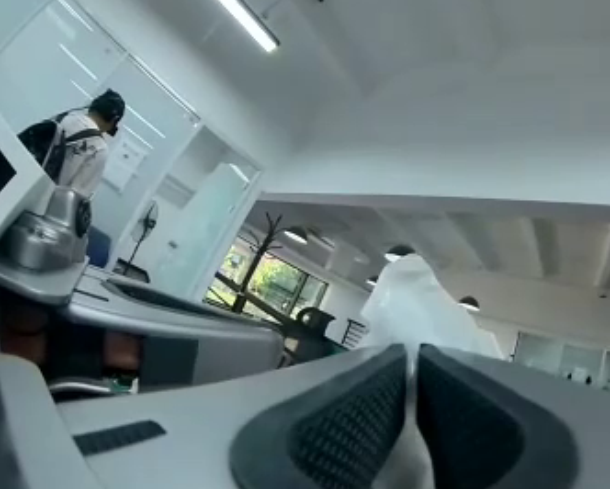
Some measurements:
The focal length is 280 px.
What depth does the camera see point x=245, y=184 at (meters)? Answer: 3.7 m
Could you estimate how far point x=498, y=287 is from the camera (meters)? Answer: 5.5 m
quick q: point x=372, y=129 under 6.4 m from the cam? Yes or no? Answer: yes
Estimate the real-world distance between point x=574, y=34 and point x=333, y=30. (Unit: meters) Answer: 2.5 m
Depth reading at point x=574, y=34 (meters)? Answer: 1.1 m
